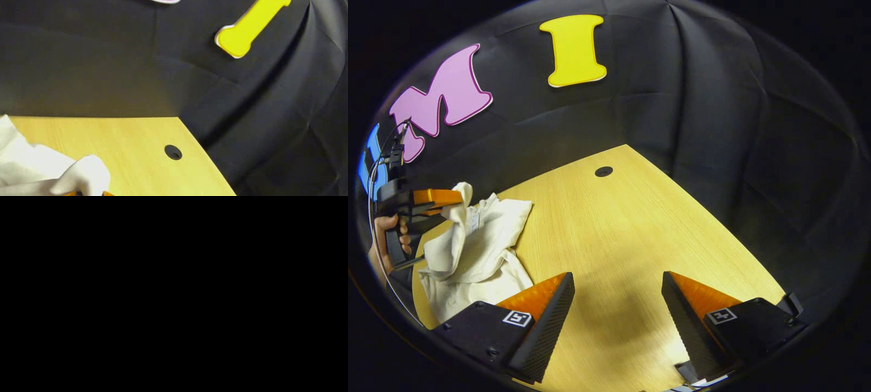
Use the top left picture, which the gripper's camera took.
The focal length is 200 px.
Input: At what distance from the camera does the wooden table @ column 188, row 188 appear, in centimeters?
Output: about 42.6 centimeters
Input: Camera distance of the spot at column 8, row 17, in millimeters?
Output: about 131 millimeters
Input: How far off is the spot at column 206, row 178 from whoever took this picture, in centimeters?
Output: about 49.9 centimeters
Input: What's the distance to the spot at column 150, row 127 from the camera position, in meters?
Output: about 0.547 meters
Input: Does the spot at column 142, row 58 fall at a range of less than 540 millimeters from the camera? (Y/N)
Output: Y
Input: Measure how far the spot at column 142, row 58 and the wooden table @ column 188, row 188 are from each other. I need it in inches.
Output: about 13.9 inches
